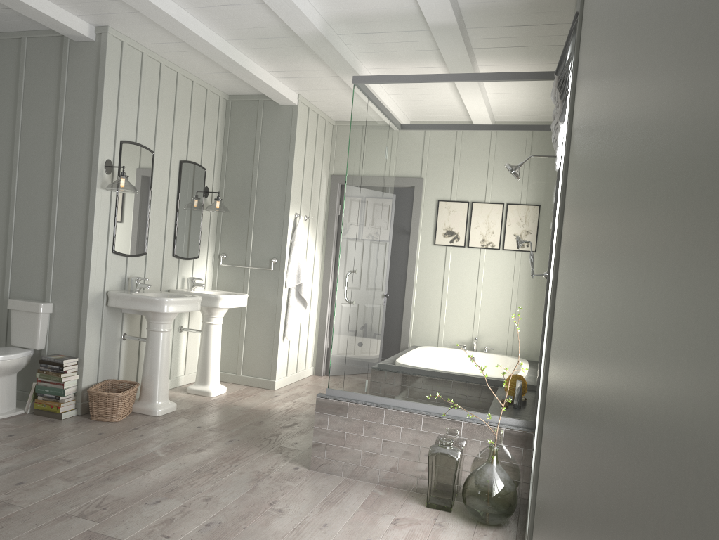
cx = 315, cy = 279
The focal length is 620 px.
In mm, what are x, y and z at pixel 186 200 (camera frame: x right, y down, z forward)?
(-1149, -700, 5506)

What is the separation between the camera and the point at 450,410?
11.4 feet

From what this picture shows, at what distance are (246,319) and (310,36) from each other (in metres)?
2.87

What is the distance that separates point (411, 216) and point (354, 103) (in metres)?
0.76

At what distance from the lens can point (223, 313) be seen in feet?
17.9

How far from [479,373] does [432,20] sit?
202 cm

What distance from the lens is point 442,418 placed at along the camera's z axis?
136 inches

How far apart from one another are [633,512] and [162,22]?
4.26m

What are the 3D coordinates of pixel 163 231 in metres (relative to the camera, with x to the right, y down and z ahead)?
(-1.29, -0.41, 5.26)

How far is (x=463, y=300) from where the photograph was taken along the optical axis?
346cm

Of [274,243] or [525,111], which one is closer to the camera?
[525,111]

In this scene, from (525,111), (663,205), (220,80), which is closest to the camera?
(663,205)

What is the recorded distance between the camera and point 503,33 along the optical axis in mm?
3908

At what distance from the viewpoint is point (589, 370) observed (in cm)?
47

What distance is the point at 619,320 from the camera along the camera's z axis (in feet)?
1.04

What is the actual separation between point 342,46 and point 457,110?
1.23m

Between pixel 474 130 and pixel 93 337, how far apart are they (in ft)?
9.88

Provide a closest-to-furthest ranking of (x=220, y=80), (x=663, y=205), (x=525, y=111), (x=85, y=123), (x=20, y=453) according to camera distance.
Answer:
1. (x=663, y=205)
2. (x=525, y=111)
3. (x=20, y=453)
4. (x=85, y=123)
5. (x=220, y=80)

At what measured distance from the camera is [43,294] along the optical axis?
460 centimetres

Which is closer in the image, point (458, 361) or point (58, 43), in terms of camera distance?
point (458, 361)

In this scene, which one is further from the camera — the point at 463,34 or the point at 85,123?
the point at 85,123

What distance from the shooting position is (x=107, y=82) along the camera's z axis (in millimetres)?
4434

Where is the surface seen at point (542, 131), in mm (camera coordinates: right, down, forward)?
(1209, -792, 3313)
